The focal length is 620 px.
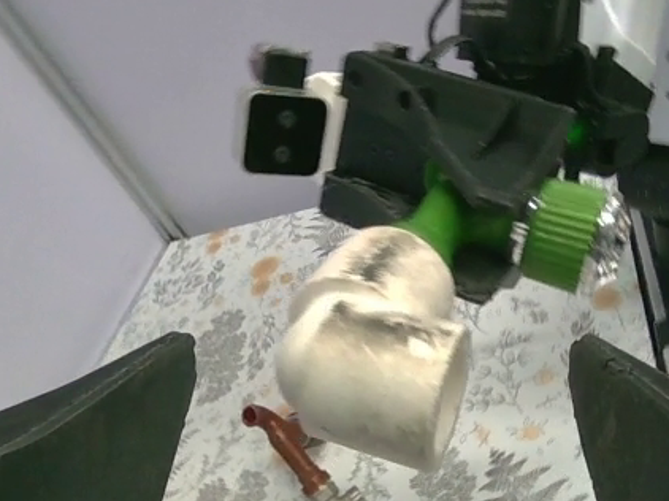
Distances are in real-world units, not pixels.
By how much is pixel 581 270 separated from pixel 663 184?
1.112 ft

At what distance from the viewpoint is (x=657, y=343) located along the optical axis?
20.43 inches

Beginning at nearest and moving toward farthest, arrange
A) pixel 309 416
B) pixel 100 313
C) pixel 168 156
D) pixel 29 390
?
pixel 309 416
pixel 29 390
pixel 100 313
pixel 168 156

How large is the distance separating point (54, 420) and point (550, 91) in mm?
321

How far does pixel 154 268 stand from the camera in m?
1.015

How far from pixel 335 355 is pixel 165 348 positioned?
3.7 centimetres

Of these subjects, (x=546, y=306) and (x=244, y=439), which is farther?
(x=244, y=439)

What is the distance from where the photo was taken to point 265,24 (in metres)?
0.828

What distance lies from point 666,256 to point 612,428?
19.49 inches

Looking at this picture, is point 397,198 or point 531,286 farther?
point 531,286

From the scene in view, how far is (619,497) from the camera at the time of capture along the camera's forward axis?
11.1 centimetres

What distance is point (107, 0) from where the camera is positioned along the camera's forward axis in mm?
853

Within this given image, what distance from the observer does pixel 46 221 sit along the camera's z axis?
0.888 m

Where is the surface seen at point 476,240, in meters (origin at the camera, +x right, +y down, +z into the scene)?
(0.050, -0.004, 0.214)

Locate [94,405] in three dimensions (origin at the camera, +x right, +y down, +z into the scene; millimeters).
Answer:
(-39, 25, 104)

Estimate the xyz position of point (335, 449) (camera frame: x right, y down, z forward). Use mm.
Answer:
(1, 190, 587)

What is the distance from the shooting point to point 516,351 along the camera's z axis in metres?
0.579

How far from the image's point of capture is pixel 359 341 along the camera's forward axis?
13.0cm

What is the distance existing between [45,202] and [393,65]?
2.495 feet

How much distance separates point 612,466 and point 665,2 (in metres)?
0.357

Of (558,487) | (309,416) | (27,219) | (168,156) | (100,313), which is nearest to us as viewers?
(309,416)

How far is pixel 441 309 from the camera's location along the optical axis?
0.150 metres
